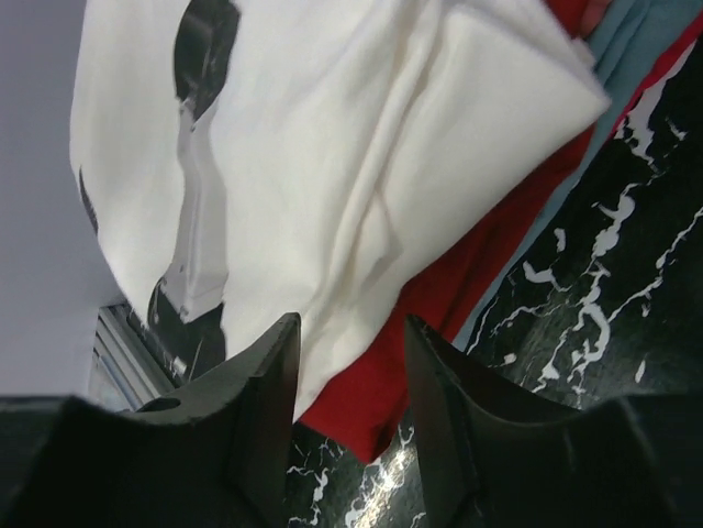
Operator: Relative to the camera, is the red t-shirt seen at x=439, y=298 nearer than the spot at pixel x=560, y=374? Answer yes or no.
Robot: Yes.
